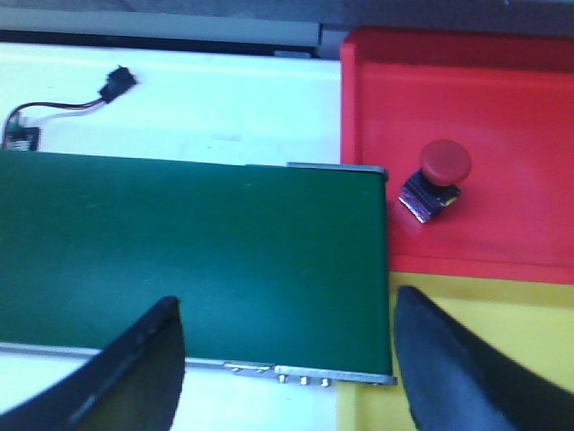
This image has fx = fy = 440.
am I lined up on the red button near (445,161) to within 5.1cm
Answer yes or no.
No.
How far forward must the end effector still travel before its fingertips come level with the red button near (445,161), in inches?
Approximately 8.9in.
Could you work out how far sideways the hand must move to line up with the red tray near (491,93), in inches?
8.4in to the right.
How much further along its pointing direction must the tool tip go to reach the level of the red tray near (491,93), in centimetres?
Approximately 36.7cm.
